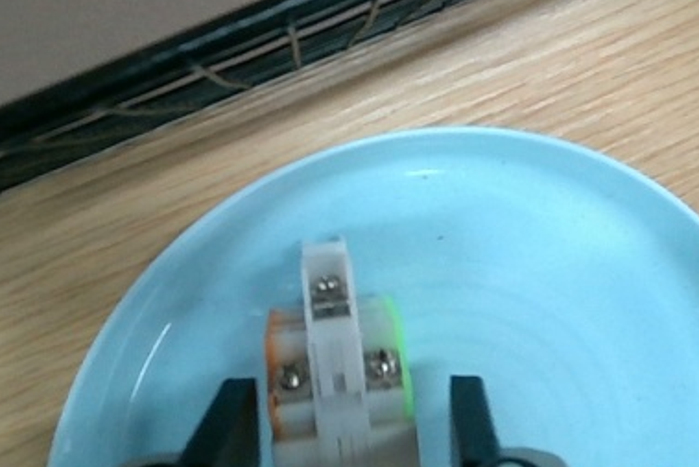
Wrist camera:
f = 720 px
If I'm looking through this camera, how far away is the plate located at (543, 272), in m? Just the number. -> 0.185
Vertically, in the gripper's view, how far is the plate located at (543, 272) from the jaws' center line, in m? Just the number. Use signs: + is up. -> 0.028
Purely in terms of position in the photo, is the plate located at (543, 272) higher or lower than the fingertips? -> higher
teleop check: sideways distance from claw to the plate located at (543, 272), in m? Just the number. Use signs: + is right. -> 0.048
